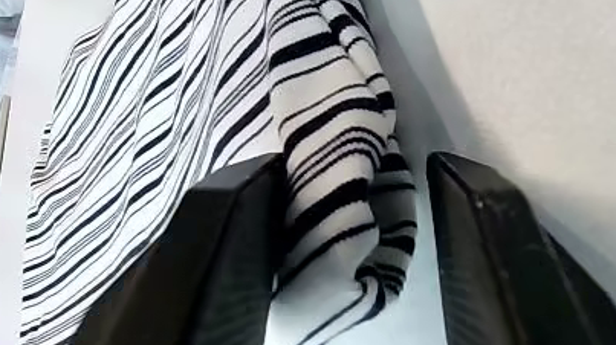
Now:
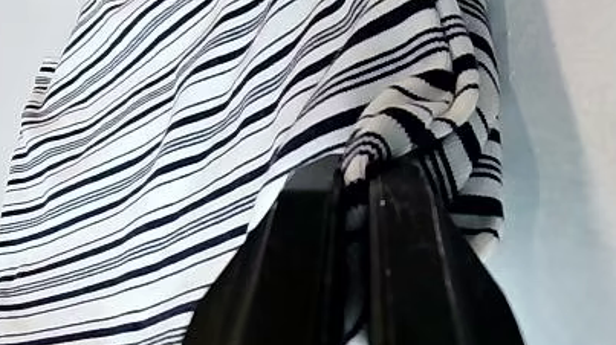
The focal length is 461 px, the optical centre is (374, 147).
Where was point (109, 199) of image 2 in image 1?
[101, 238]
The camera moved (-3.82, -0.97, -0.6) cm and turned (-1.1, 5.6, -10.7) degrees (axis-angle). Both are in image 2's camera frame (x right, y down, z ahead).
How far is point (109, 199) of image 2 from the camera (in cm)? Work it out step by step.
Match in image 1: (101, 238)
Lens distortion: small
Corrected for the turn = (101, 238) rotated by (1.1, -5.6, 10.7) degrees = (25, 175)
Parallax in x = 25 - 109 = -84 px
Pixels from centre = 25 - 374 = -349 px
Depth = (focal length * move right - pixels from centre * move ahead) / parallax = (461 * (-3.82) - (-349) * (-0.6)) / (-84) = (-1761.02 - 209.4) / (-84) = -1970.42 / (-84) = 23.5 cm
